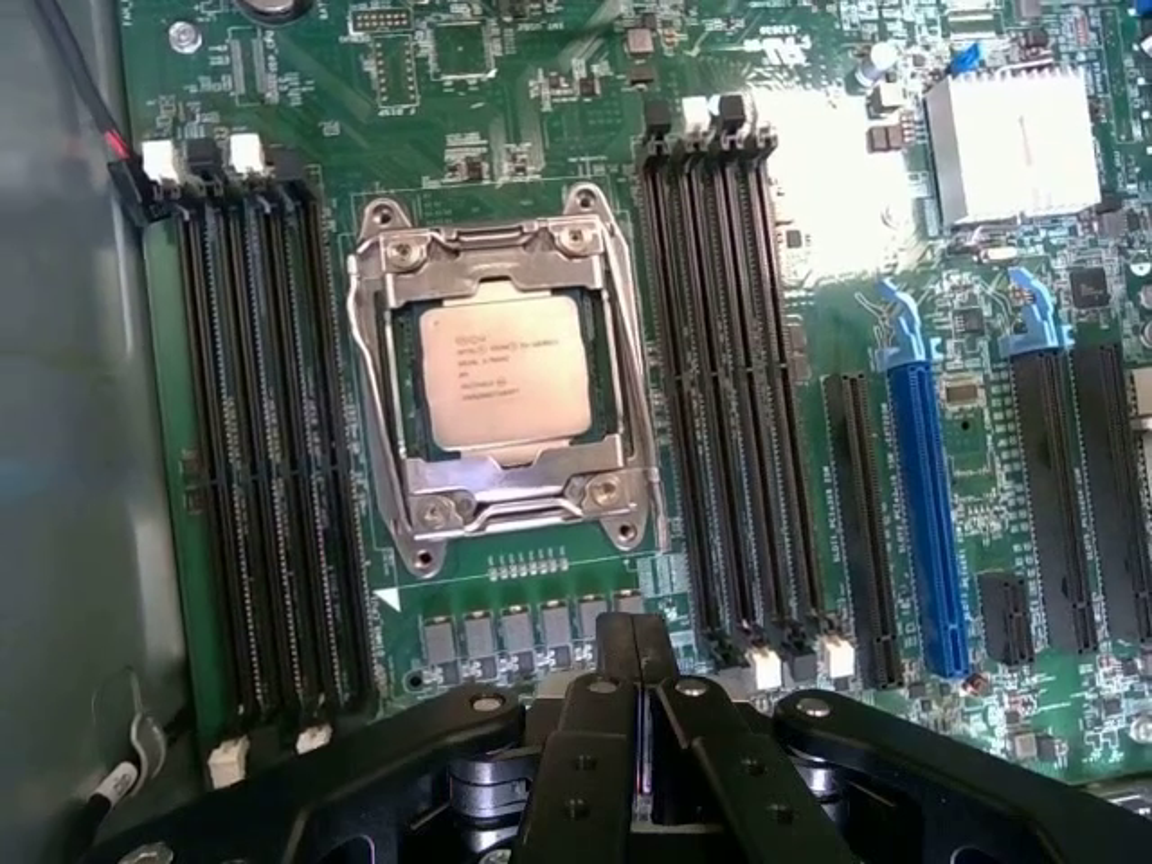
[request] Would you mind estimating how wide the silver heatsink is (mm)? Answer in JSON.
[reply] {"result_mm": 47}
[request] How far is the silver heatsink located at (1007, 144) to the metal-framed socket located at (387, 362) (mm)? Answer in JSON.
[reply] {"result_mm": 188}
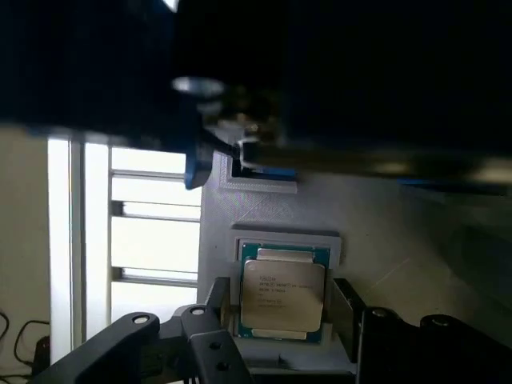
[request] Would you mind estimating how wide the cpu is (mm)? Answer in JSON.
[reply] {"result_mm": 42}
